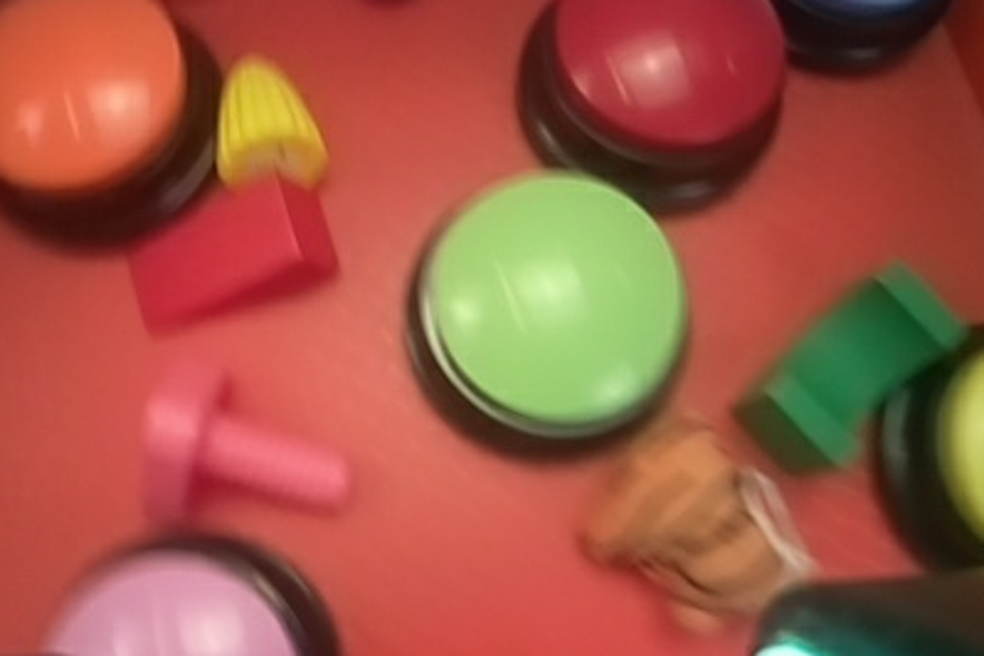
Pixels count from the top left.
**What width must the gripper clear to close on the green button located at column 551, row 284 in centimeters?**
Roughly 7.4 cm.

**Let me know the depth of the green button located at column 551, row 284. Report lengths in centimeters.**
Roughly 22.4 cm.

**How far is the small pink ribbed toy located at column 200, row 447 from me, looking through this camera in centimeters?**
It's about 22.0 cm away.

